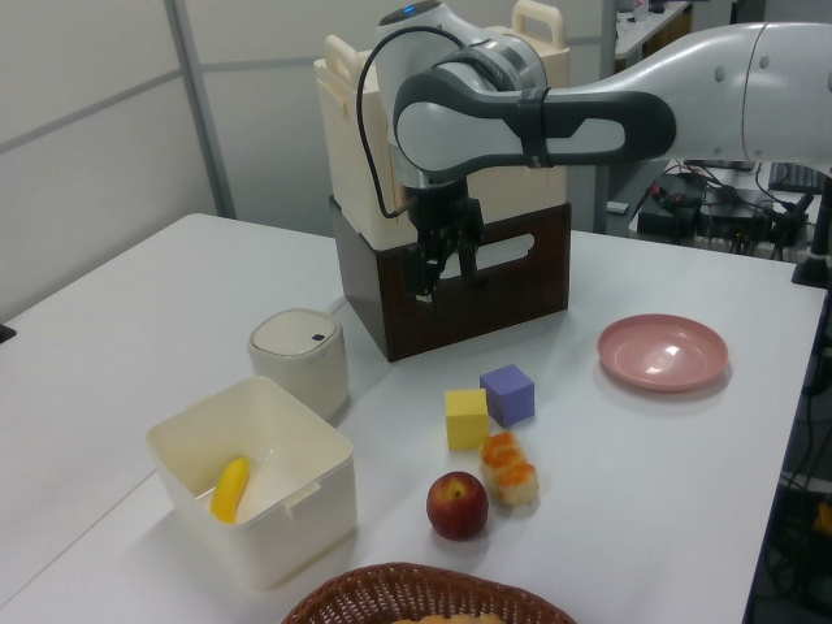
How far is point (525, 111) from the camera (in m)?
0.67
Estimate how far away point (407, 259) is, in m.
0.91
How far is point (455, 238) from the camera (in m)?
0.95
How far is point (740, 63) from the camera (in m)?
0.61
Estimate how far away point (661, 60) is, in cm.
64.3
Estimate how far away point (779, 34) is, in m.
0.61
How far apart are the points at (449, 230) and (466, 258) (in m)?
0.08
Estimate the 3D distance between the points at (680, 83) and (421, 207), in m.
0.34
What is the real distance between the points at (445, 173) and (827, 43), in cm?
32.6
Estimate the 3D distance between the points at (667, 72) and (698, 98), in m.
0.03
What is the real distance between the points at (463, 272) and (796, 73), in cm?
50.7
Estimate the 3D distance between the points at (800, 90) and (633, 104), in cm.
12.0
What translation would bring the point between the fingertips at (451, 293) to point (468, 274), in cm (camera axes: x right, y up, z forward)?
2.3, 2.4, 2.7
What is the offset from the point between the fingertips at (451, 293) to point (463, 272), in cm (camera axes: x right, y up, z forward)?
1.6, 2.8, 3.0
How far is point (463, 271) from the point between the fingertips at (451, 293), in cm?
4.4
